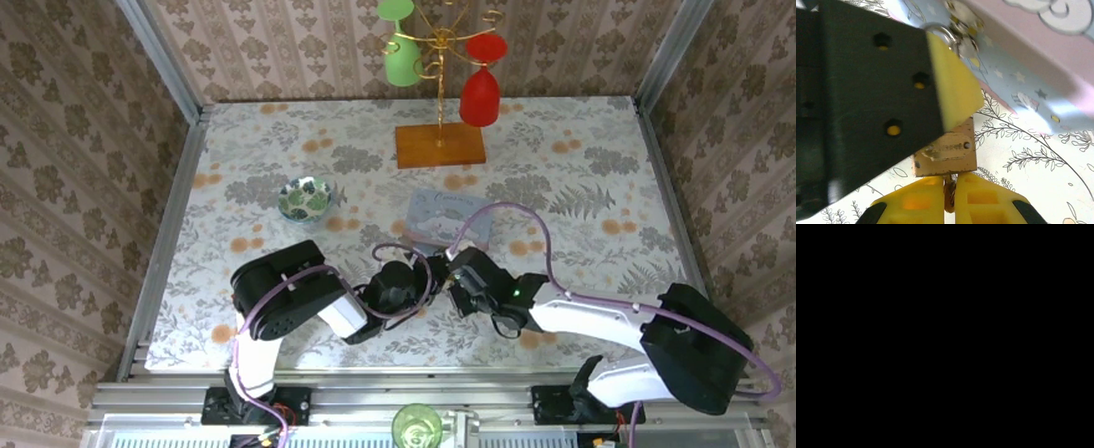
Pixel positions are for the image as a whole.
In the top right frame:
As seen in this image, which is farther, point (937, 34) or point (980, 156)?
point (980, 156)

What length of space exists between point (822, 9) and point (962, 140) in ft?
0.223

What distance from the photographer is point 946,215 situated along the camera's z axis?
0.124 m

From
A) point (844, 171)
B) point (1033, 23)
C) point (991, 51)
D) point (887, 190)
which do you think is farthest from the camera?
point (887, 190)

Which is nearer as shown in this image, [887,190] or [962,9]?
[962,9]

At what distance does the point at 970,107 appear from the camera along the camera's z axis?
0.232 feet

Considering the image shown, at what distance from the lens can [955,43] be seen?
0.100 metres

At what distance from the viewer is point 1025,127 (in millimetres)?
134

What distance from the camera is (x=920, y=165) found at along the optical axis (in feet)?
0.250

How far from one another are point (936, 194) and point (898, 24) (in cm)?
6.1

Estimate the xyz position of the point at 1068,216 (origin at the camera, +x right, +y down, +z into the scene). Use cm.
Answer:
(8.3, 7.1, 12.2)

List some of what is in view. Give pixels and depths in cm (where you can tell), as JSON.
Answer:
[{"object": "small brass padlock", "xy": [946, 153], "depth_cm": 7.9}, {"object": "brass-coloured key", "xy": [949, 192], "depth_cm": 8.4}, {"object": "pale blue tin box", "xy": [1038, 61]}]

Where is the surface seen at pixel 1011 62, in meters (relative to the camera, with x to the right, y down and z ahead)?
(0.031, -0.024, 0.087)

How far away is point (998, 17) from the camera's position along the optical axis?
72 mm

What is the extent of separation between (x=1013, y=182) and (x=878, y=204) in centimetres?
9.7

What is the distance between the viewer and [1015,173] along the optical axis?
0.128m

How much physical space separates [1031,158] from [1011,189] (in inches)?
1.02

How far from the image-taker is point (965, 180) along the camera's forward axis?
80mm
